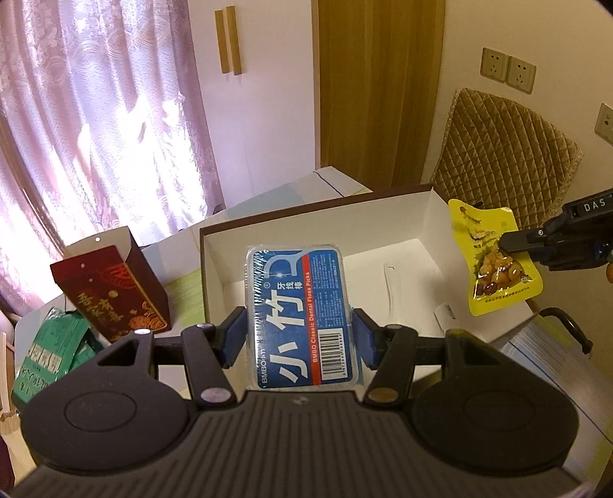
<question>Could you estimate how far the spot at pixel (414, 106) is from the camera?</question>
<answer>It's 724 millimeters away.</answer>
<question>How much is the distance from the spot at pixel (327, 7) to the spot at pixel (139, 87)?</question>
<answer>Around 911 millimeters.</answer>
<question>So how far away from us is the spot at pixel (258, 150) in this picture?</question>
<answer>876 millimeters, roughly.</answer>
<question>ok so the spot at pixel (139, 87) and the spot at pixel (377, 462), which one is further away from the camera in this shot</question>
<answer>The farther one is the spot at pixel (139, 87).</answer>
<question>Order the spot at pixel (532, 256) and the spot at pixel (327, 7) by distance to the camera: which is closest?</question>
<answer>It's the spot at pixel (532, 256).</answer>
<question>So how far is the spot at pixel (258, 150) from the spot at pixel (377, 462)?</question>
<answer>Looks like 915 millimeters.</answer>
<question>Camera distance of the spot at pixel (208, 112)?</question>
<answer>Its depth is about 1083 millimeters.</answer>
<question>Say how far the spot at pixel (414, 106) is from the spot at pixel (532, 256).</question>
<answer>About 688 millimeters, straight-line.</answer>
